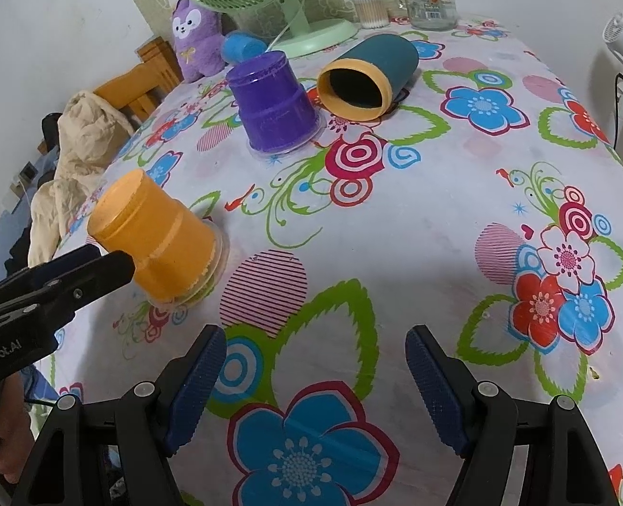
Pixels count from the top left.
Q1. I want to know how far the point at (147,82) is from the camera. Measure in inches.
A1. 23.7

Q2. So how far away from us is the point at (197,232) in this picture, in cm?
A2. 17.8

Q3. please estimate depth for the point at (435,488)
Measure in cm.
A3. 8.8

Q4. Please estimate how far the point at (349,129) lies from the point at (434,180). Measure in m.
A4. 0.097

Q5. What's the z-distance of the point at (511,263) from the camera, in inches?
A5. 5.2

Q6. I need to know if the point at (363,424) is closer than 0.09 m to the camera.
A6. No

